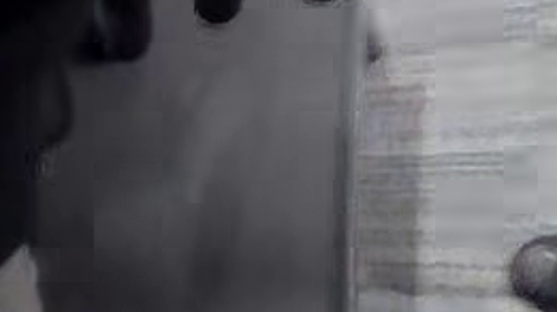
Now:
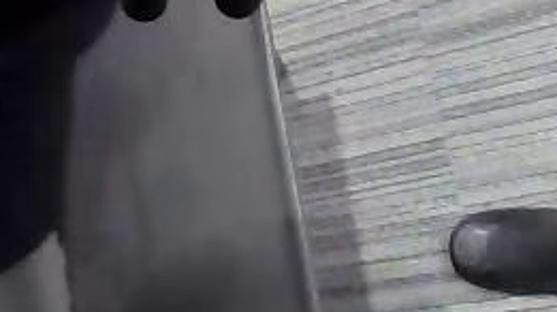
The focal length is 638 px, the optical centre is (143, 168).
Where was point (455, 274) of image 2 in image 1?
[512, 292]
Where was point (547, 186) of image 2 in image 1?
out of view
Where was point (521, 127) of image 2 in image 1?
out of view
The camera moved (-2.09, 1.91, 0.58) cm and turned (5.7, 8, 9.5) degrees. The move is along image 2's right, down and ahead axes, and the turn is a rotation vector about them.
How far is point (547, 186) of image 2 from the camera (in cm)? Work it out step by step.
Same point in image 1: out of view, so can't triangulate
Depth by eye ≈ 52.4 cm
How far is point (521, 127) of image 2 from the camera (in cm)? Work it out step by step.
Same point in image 1: out of view, so can't triangulate
Depth by eye ≈ 53.6 cm
